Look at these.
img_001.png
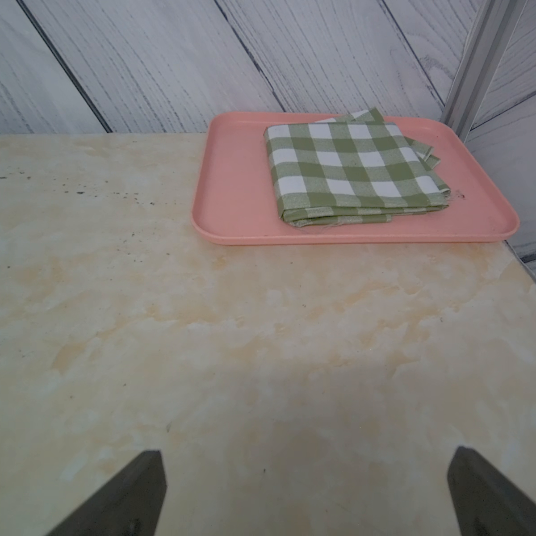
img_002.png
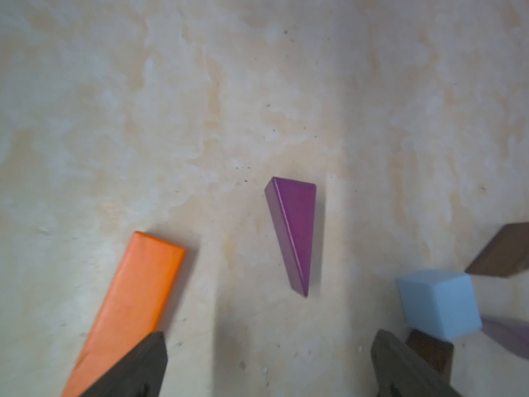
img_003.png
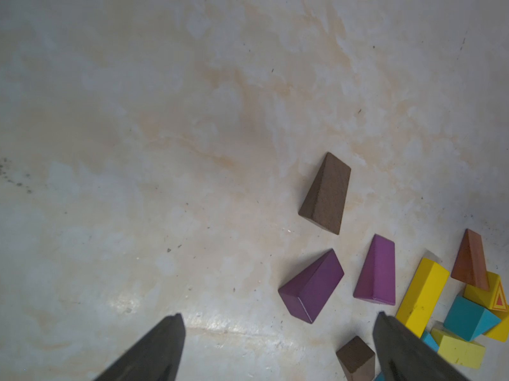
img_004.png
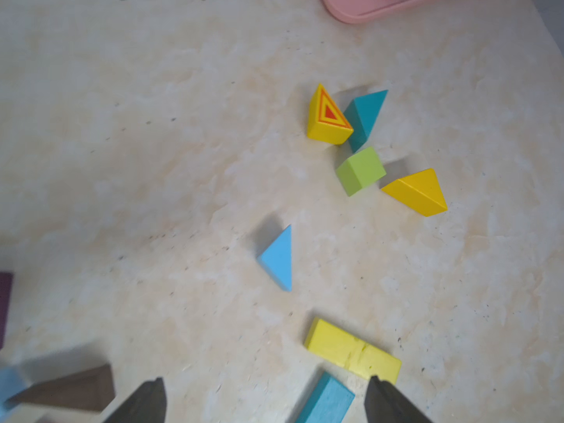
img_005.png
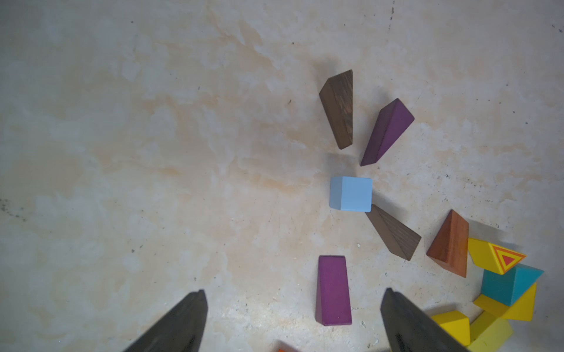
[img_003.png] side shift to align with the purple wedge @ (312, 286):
Right: 3.3 cm.
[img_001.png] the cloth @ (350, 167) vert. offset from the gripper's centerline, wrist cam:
Up: 5.2 cm.
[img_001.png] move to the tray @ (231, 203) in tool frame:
Left: 7.6 cm, up: 2.6 cm and forward: 21.8 cm.
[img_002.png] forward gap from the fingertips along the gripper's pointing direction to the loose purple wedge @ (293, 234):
4.6 cm.
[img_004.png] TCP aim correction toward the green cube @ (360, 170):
Right: 9.3 cm and up: 3.3 cm.
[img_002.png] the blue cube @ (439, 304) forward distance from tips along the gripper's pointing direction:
3.1 cm.
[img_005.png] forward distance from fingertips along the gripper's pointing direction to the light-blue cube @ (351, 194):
9.4 cm.
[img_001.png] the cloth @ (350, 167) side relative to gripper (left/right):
Right.
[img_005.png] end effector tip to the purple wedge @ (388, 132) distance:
16.2 cm.
